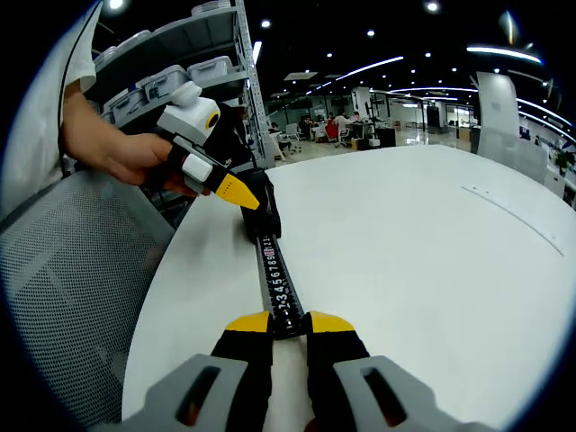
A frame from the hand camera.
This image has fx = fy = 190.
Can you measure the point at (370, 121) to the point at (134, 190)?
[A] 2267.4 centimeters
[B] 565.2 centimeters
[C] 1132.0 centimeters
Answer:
[B] 565.2 centimeters
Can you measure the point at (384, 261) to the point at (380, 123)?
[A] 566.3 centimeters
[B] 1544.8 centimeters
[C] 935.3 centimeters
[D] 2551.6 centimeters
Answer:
[A] 566.3 centimeters
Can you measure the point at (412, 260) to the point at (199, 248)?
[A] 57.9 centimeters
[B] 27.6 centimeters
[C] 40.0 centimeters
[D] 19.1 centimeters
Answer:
[B] 27.6 centimeters
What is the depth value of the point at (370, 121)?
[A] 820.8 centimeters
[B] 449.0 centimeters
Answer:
[B] 449.0 centimeters
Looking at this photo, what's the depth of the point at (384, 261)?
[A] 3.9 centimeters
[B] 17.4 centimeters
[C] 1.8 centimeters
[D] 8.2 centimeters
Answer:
[B] 17.4 centimeters
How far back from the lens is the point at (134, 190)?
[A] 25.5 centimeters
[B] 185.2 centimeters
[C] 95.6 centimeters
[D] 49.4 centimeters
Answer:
[A] 25.5 centimeters
